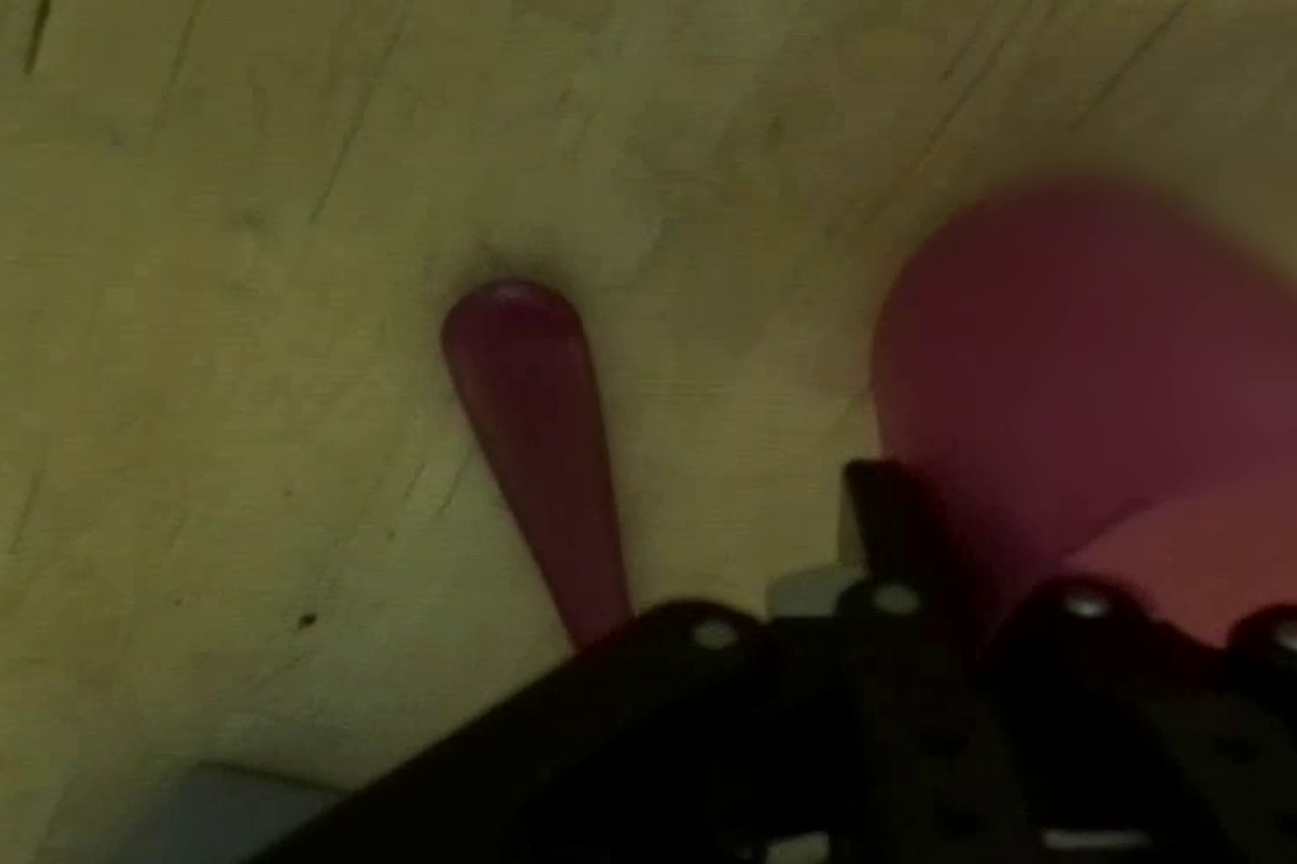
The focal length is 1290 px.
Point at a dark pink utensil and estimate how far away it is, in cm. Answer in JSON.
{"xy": [515, 343], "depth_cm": 19.5}
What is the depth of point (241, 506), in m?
0.218
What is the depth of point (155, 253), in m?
0.184
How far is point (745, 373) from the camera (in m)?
0.212
